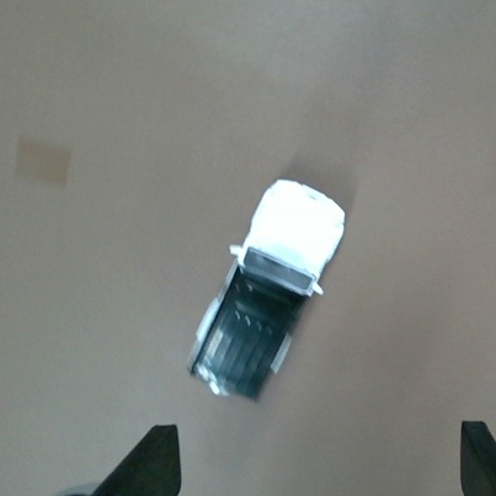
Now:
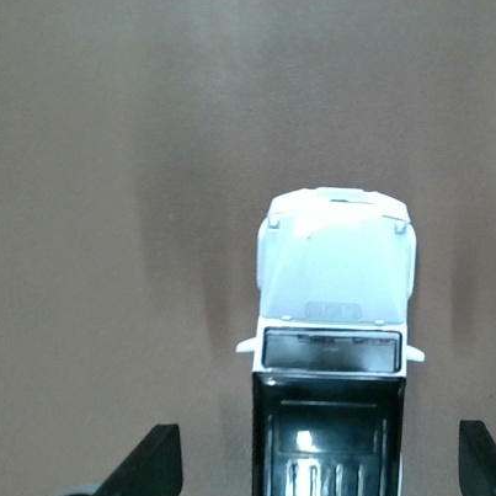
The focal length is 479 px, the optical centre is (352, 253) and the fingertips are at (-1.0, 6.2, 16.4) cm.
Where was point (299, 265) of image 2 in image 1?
[277, 222]
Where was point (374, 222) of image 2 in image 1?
[324, 216]
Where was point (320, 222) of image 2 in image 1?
[298, 204]
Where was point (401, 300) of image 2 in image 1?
[321, 262]
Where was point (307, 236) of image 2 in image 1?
[287, 209]
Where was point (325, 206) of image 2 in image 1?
[304, 197]
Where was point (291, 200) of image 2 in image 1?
[287, 186]
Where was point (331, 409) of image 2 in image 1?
[269, 295]
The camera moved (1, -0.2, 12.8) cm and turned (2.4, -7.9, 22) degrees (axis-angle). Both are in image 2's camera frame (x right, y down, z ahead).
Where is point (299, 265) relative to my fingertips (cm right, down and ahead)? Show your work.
Match in image 1: (277, 222)
Lens distortion: small
With the camera's turn undone = (277, 222) rotated by (-2.4, 7.9, -22) degrees = (340, 259)
Shift in x = 340 − 299 = 41 px
Pixels from centre = 340 − 352 = -12 px
Depth = (focal length × move right − pixels from centre × move ahead) ÷ shift = (479 × 1 − (-12) × 12.8) ÷ 41 = (479 − (-153.6)) ÷ 41 = 632.6 ÷ 41 = 15.4 cm
Right of the camera = (x − centre x) × depth ÷ focal length = (299 − 352) × 15.4 ÷ 479 = -1.7 cm
Down from the camera = (y − centre y) × depth ÷ focal length = (265 − 253) × 15.4 ÷ 479 = 0.4 cm
From the fingertips = (right, down, depth) − fingertips = (-1.7, 0.4, 15.4) − (-1.0, 6.2, 16.4) = (-0.7, -5.8, -1.0) cm
Would the fingertips close on that exact spot? no
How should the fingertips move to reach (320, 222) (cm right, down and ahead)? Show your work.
Match in image 1: (298, 204)
Lens distortion: small
With the camera's turn undone = (298, 204) rotated by (-2.4, 7.9, -22) degrees = (352, 235)
Shift in x = 352 − 320 = 32 px
Pixels from centre = 352 − 352 = 0 px
Depth = (focal length × move right − pixels from centre × move ahead) ÷ shift = (479 × 1 − 0 × 12.8) ÷ 32 = (479 − 0) ÷ 32 = 479 ÷ 32 = 15.0 cm
Right of the camera = (x − centre x) × depth ÷ focal length = (320 − 352) × 15.0 ÷ 479 = -1.0 cm
Down from the camera = (y − centre y) × depth ÷ focal length = (222 − 253) × 15.0 ÷ 479 = -1.0 cm
From the fingertips = (right, down, depth) − fingertips = (-1.0, -1.0, 15.0) − (-1.0, 6.2, 16.4) = (0.0, -7.2, -1.4) cm
Would the fingertips close on that exact spot? no
